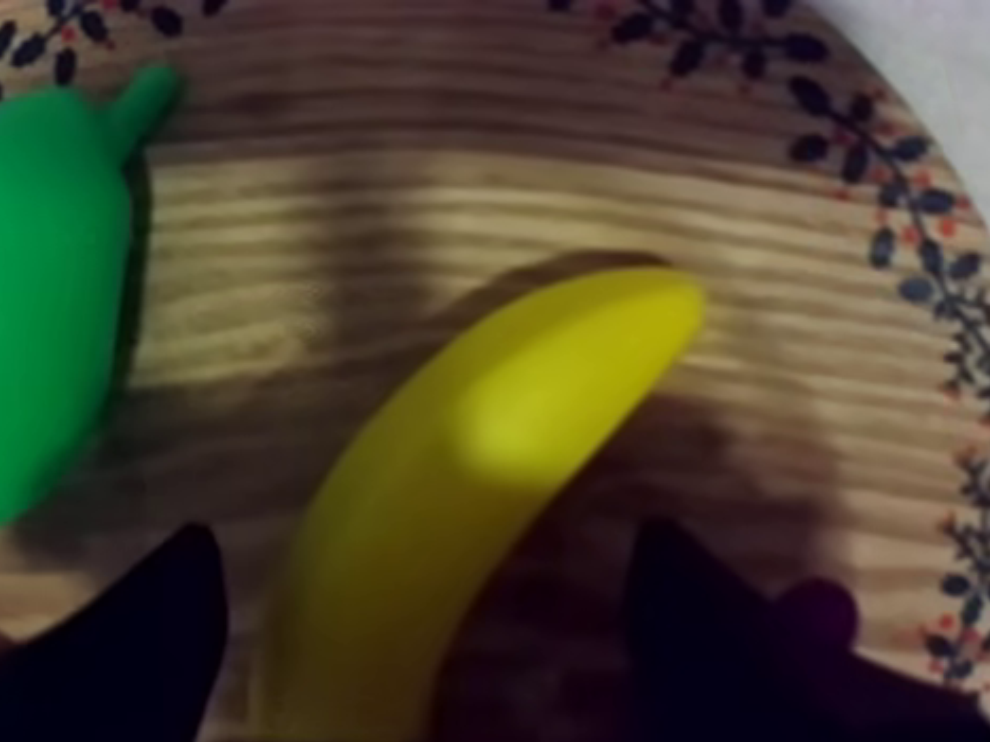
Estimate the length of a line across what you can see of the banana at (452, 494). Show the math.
Actual span ≈ 2.8 cm
Endpoints: (361, 432), (517, 539)
Span in the image = √((517 − 361)² + (539 − 432)²) = 189 px
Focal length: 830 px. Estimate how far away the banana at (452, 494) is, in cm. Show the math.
Depth = focal length × actual span ÷ span in the image = 830 × 2.8 ÷ 189 = 12.3 cm
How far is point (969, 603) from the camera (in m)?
0.144
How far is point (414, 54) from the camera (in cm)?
13.5
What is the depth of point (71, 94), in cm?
12.3
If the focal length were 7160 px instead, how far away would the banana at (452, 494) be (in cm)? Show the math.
Depth = focal length × actual span ÷ span in the image = 7160 × 2.8 ÷ 189 = 106.1 cm
